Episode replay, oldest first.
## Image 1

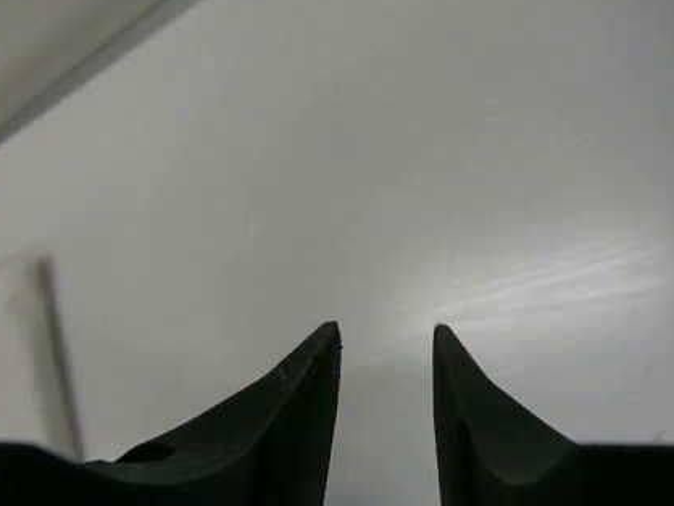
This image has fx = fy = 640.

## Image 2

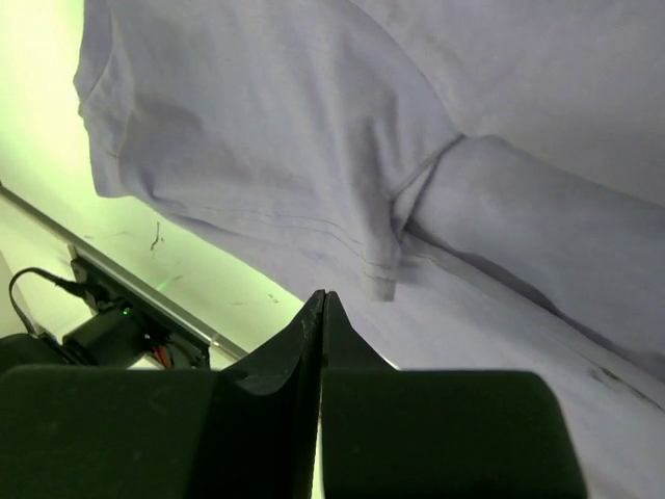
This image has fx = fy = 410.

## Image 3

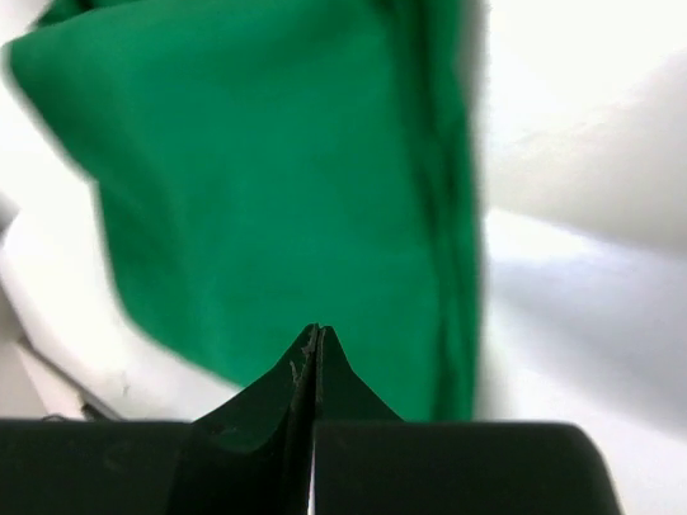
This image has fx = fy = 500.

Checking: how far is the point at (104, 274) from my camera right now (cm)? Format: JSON {"value_cm": 38.9}
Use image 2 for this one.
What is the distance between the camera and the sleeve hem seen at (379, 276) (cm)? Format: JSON {"value_cm": 20.8}
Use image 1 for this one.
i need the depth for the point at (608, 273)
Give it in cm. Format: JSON {"value_cm": 31.5}
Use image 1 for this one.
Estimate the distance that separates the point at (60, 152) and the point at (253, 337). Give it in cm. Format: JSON {"value_cm": 29.0}
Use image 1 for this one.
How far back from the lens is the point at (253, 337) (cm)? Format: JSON {"value_cm": 48.3}
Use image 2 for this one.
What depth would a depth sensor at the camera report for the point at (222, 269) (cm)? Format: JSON {"value_cm": 31.0}
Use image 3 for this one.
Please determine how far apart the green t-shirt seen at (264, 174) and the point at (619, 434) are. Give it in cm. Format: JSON {"value_cm": 15.6}
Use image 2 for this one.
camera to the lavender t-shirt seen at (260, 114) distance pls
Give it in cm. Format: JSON {"value_cm": 21.8}
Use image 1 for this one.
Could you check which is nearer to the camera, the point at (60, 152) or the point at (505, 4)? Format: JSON {"value": "point at (505, 4)"}
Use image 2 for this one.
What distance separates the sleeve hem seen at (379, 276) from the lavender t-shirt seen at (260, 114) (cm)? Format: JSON {"value_cm": 10.6}
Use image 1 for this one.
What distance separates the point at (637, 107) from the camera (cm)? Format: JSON {"value_cm": 30.0}
